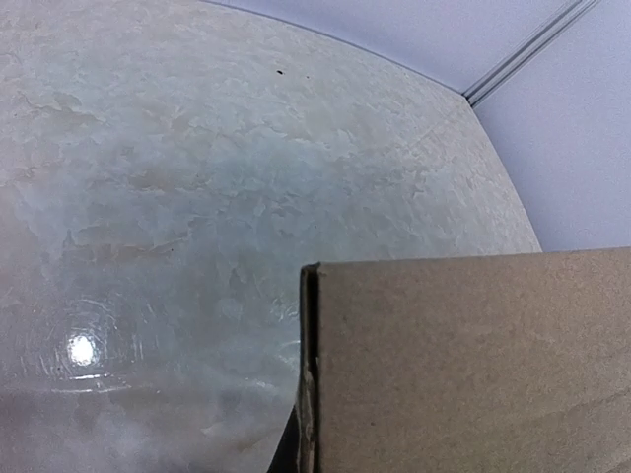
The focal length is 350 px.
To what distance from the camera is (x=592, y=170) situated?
0.489 metres

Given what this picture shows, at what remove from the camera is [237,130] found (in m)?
0.278

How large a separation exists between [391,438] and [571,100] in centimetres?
72.9

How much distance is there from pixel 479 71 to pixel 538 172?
9.75 inches

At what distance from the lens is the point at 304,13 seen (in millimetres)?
444

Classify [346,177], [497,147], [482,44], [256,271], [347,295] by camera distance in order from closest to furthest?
[347,295] < [256,271] < [346,177] < [482,44] < [497,147]

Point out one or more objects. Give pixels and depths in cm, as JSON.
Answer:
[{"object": "pale mottled table", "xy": [197, 197], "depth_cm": 23.2}, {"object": "plain cardboard panel", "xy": [473, 365], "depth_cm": 5.4}]

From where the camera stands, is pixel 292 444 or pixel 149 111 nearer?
pixel 292 444

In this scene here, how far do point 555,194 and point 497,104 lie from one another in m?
0.241

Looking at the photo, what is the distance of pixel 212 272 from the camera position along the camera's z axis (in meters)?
0.215

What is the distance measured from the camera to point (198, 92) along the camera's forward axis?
0.902ft

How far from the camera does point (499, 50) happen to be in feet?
1.876

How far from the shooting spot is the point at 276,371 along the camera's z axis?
0.680 ft

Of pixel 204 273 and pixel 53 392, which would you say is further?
pixel 204 273

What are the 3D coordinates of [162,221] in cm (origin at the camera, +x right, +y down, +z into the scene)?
(-10.0, -1.0, 21.1)

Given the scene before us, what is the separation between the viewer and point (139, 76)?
0.818 ft

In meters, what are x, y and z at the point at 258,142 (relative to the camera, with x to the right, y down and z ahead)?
(-0.049, -0.080, 0.285)

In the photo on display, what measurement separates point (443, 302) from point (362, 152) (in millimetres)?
311
